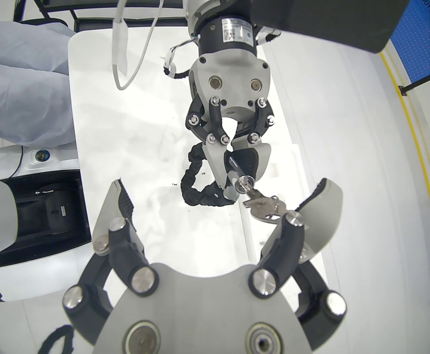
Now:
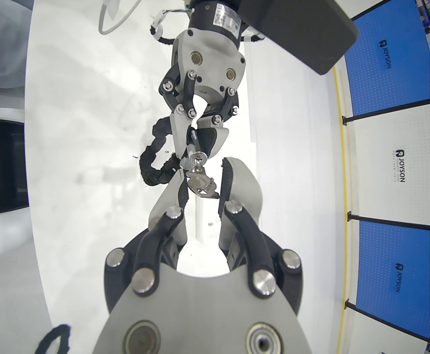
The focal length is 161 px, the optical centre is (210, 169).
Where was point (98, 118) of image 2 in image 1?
[139, 155]
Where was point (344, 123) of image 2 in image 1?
[404, 93]
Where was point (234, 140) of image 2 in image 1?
[274, 148]
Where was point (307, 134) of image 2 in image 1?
[361, 116]
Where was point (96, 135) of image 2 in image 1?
[140, 171]
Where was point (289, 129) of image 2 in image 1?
[336, 117]
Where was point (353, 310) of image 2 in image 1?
out of view
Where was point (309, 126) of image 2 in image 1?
[360, 107]
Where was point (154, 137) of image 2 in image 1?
[190, 162]
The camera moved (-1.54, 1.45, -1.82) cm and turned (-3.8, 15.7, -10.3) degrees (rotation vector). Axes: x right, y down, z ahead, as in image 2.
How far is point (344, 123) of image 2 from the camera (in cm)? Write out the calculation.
Match in image 1: (404, 93)
Lens distortion: too large to triangulate
Depth by eye ≈ 234.0 cm
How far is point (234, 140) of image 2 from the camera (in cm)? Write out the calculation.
Match in image 1: (274, 148)
Lens distortion: small
Corrected for the turn = (274, 148) rotated by (3.8, -15.7, 10.3) degrees = (231, 146)
Shift in y = 146 - 140 = 6 px, too small to triangulate
Depth by eye ≈ 50.9 cm
